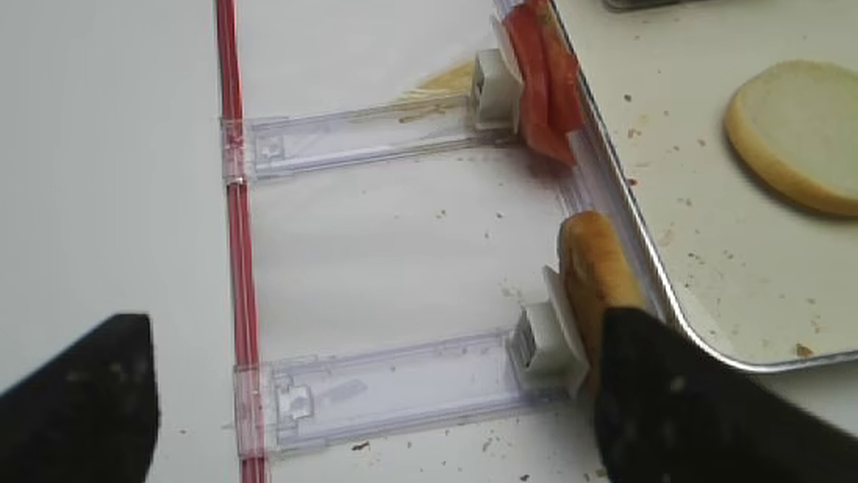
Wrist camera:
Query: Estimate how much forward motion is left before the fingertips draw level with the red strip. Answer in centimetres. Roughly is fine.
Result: Approximately 23 cm.
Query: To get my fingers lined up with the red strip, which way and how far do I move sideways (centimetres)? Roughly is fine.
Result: 6 cm to the left.
